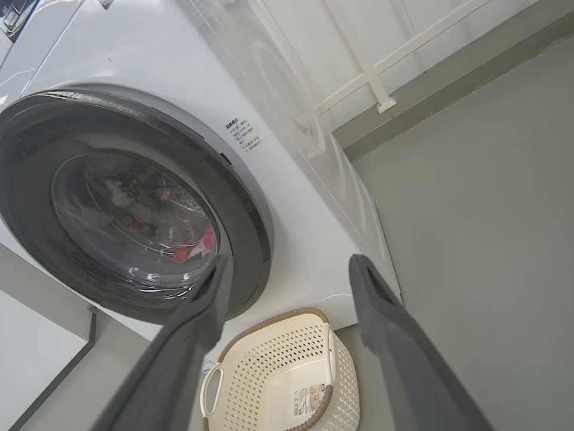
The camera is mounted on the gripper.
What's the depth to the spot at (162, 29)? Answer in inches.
Depth: 14.0 inches.
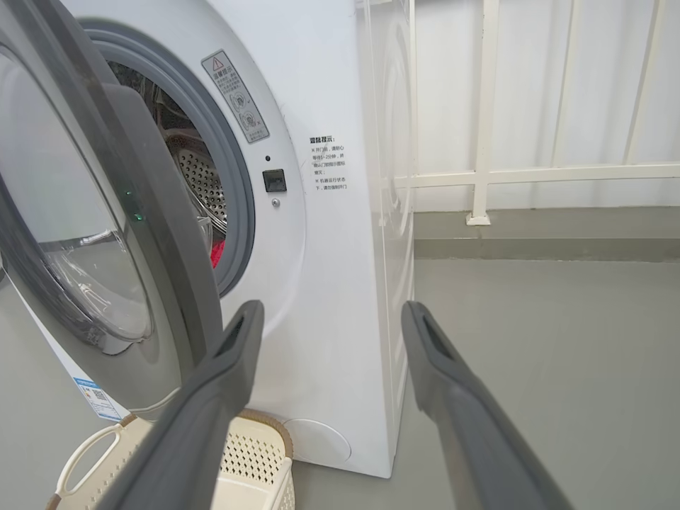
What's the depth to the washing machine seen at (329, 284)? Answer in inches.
Depth: 14.7 inches.
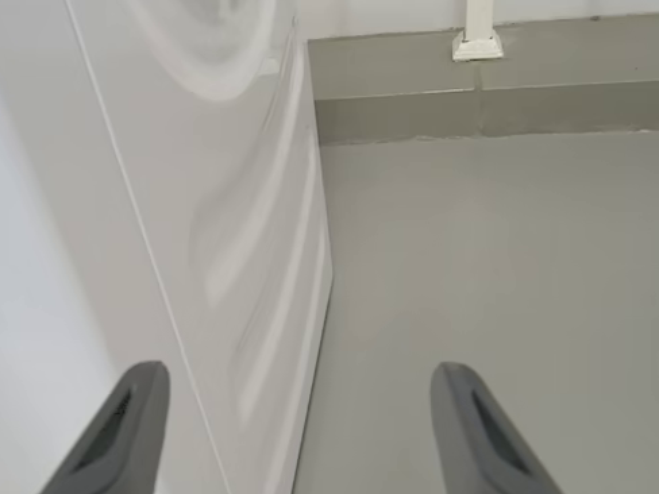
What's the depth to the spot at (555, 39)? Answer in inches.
Depth: 45.3 inches.
